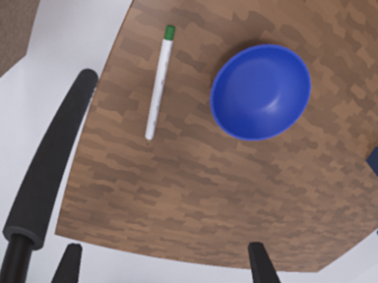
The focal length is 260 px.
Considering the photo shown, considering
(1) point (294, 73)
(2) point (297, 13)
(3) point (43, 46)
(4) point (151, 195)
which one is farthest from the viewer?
(3) point (43, 46)

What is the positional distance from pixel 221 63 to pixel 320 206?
1.222ft

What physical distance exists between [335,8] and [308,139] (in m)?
0.190

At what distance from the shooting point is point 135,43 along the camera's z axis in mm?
249

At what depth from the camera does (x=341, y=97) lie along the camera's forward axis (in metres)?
0.318

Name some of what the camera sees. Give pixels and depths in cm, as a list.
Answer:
- pencil (160, 80): 26.9 cm
- bowl (260, 93): 29.7 cm

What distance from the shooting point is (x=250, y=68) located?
27.7cm

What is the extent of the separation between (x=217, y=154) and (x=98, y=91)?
0.177 m

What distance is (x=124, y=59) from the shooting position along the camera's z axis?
0.845ft

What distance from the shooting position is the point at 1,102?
98.1 cm

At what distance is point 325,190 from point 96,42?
0.903 meters

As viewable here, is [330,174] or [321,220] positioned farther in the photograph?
[321,220]

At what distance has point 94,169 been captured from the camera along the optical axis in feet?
1.127

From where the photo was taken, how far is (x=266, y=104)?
0.308 meters

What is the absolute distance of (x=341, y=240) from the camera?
0.601 metres

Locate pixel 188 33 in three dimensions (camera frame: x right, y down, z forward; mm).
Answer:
(1, -109, 250)

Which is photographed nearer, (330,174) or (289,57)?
(289,57)

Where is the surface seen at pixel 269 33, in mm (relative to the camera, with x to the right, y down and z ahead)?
(89, -117, 258)
